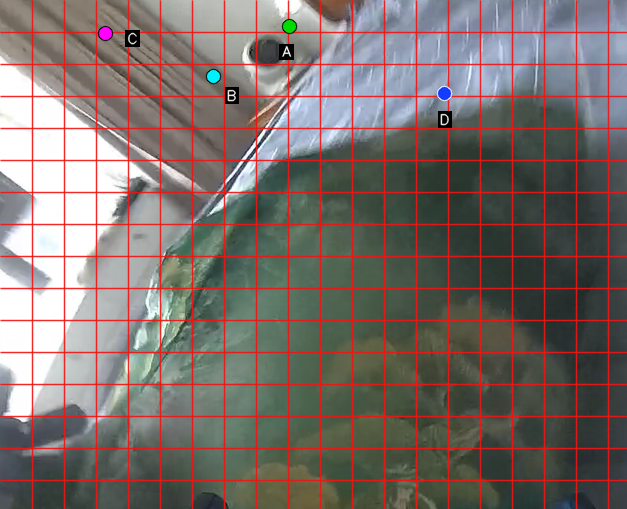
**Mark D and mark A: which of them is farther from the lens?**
mark A

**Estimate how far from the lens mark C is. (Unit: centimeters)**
196 centimeters

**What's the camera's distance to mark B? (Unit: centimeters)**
224 centimeters

